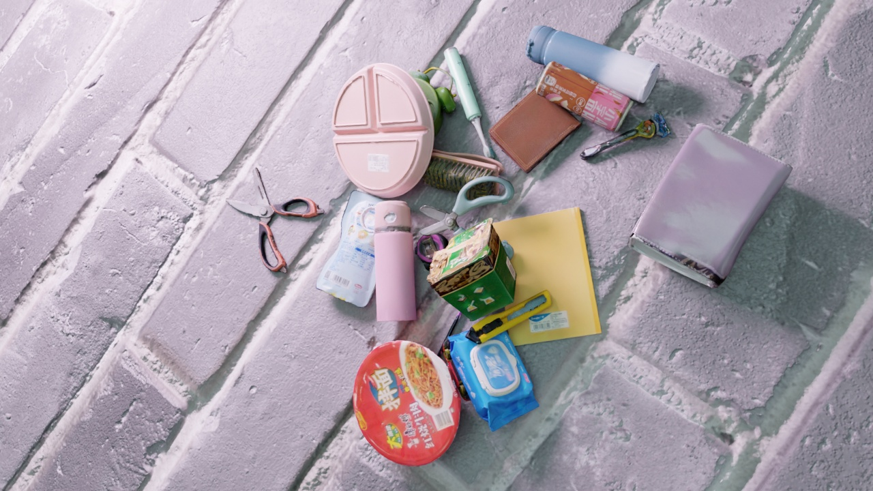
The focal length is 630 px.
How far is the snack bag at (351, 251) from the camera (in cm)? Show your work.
Edge pixels: (379, 198), (340, 299)
Physical size across the view ≈ 19.0 cm
Size in pixels = sqrt((379 - 340)^2 + (299 - 198)^2) = 108 px
Depth = focal length * physical size / size in pixels = 630 * 19.0 / 108 = 110.8 cm
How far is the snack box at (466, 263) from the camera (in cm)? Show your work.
Edge pixels: (431, 287), (507, 244)
Physical size across the view ≈ 13.6 cm
Size in pixels = sqrt((507 - 431)^2 + (287 - 244)^2) = 87 px
Depth = focal length * physical size / size in pixels = 630 * 13.6 / 87 = 98.5 cm
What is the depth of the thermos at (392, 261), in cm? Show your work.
Edge pixels: (392, 200), (396, 321)
Physical size across the view ≈ 20.2 cm
Size in pixels = sqrt((396 - 392)^2 + (321 - 200)^2) = 121 px
Depth = focal length * physical size / size in pixels = 630 * 20.2 / 121 = 105.2 cm
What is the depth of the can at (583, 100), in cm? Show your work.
Edge pixels: (541, 75), (626, 117)
Physical size across the view ≈ 15.0 cm
Size in pixels = sqrt((626 - 541)^2 + (117 - 75)^2) = 95 px
Depth = focal length * physical size / size in pixels = 630 * 15.0 / 95 = 99.5 cm
